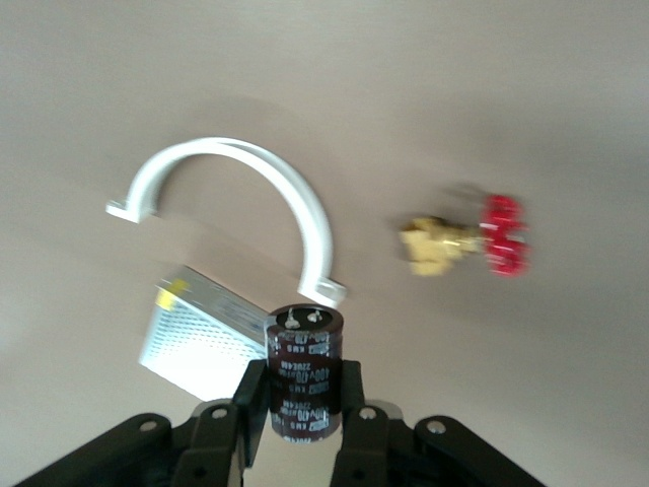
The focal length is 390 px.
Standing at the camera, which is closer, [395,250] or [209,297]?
[395,250]

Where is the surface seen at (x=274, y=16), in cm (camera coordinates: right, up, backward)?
(-3.4, 14.6, -24.7)

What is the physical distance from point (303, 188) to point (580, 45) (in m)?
0.18

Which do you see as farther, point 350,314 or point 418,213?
point 350,314

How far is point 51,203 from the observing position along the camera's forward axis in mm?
358

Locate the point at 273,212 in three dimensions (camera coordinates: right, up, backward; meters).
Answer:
(-0.042, 0.027, -0.306)

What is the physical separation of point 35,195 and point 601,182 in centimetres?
45.4

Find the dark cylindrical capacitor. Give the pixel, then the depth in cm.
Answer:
[302, 370], 14.0 cm

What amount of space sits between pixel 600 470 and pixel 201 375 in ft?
1.16

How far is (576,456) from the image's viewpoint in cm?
33.2

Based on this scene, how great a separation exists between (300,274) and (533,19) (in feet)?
0.75

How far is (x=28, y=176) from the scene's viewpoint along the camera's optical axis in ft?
1.15

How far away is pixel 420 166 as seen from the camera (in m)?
0.26

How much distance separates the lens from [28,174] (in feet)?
1.15

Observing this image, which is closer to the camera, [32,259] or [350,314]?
[350,314]

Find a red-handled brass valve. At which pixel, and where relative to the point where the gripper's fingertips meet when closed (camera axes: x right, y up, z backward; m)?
(472,237), offset (0.103, 0.069, -0.088)

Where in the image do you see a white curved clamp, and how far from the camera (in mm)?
(296, 190), 271 mm

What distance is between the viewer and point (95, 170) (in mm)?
331

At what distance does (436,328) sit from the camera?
1.029ft

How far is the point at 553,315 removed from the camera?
0.934 ft
